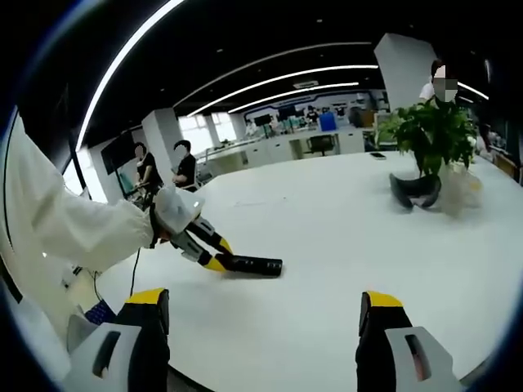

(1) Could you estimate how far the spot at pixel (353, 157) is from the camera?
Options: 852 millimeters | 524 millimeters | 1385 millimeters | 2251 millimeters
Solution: 852 millimeters
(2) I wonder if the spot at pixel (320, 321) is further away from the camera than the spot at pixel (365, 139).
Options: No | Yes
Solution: No
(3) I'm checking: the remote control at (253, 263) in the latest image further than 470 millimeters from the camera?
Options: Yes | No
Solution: No
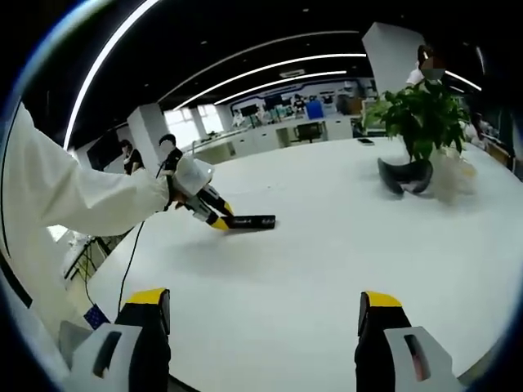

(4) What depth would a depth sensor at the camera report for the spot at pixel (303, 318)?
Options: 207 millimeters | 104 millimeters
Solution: 207 millimeters
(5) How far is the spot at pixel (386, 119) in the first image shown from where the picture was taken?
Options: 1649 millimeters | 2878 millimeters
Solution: 1649 millimeters
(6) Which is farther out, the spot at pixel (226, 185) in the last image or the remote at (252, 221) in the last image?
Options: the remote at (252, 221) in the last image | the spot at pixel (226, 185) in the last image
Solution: the spot at pixel (226, 185) in the last image
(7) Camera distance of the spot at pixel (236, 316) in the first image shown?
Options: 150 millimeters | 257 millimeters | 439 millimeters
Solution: 257 millimeters
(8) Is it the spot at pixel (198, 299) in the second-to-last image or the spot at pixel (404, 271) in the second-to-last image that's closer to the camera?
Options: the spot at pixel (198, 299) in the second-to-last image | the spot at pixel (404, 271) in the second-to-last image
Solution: the spot at pixel (404, 271) in the second-to-last image
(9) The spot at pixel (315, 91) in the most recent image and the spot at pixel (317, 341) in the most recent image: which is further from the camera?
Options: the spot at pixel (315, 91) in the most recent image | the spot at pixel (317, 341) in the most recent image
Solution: the spot at pixel (315, 91) in the most recent image
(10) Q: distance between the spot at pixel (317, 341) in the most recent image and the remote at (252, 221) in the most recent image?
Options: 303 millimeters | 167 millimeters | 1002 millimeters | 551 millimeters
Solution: 303 millimeters
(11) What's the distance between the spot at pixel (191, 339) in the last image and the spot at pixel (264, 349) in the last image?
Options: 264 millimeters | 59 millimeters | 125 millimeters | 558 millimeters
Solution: 125 millimeters
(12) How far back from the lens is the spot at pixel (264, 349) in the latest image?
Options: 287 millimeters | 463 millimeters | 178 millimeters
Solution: 178 millimeters
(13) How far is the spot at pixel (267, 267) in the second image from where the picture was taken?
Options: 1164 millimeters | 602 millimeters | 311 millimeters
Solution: 311 millimeters
